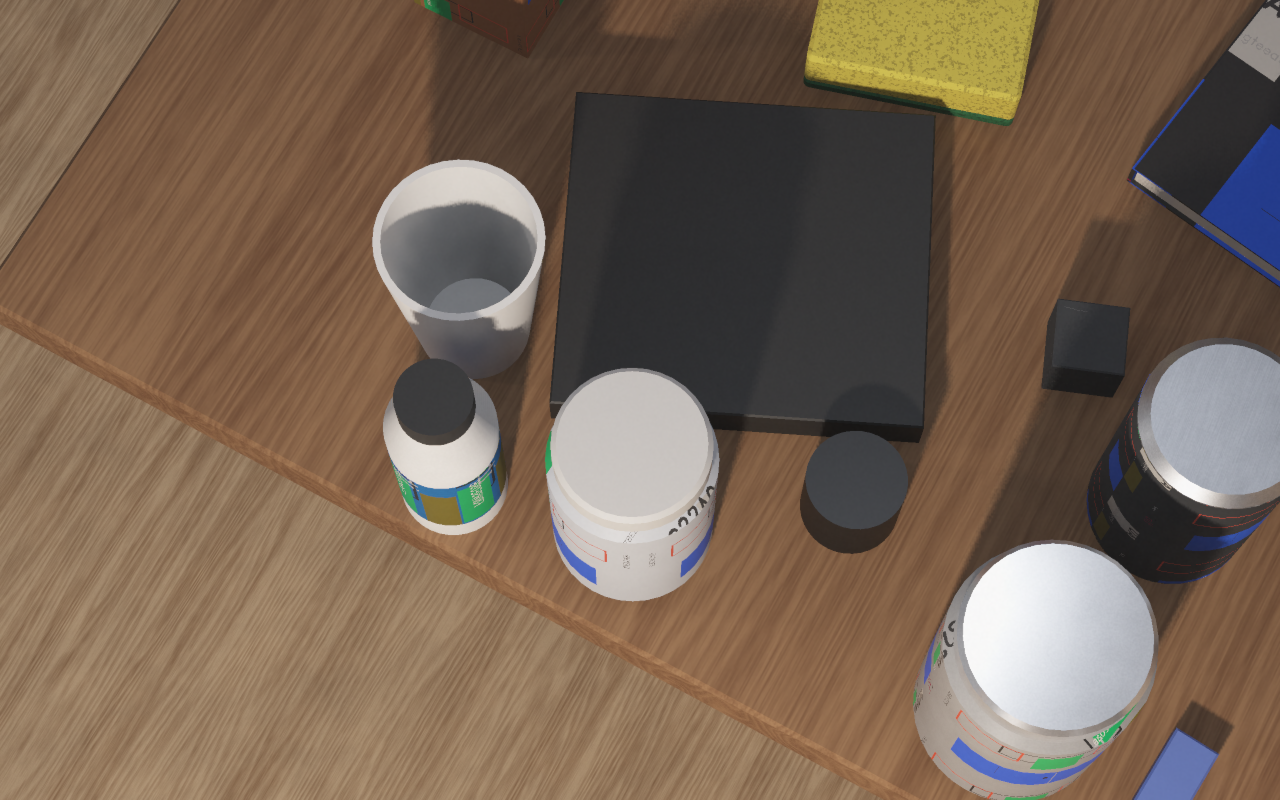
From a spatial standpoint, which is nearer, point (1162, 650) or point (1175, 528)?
point (1175, 528)

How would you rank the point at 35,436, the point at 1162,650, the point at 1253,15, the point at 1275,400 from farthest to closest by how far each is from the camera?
1. the point at 35,436
2. the point at 1253,15
3. the point at 1162,650
4. the point at 1275,400

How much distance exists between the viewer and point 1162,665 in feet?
3.387

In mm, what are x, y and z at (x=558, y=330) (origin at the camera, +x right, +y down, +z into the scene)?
(-34, -29, 1054)

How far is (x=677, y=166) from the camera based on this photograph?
1077mm

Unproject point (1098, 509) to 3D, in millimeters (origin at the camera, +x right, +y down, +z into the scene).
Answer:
(184, 44, 1026)

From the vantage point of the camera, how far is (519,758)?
1.682 m

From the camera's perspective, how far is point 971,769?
0.976m

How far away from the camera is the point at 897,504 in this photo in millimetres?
1013

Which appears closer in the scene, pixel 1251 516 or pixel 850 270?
pixel 1251 516

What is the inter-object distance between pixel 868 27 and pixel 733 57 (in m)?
0.063

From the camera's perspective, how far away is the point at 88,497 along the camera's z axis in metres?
1.737

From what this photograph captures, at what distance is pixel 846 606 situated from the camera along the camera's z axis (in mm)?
1040

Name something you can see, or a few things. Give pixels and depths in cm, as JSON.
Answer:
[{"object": "jar", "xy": [632, 483], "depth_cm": 93.5}, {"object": "can", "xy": [1191, 463], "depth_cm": 93.1}]

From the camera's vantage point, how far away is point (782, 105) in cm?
108.6

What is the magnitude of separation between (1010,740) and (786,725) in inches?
5.37

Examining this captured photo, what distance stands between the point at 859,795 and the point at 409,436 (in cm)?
79.3

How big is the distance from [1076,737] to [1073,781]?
4.69 inches
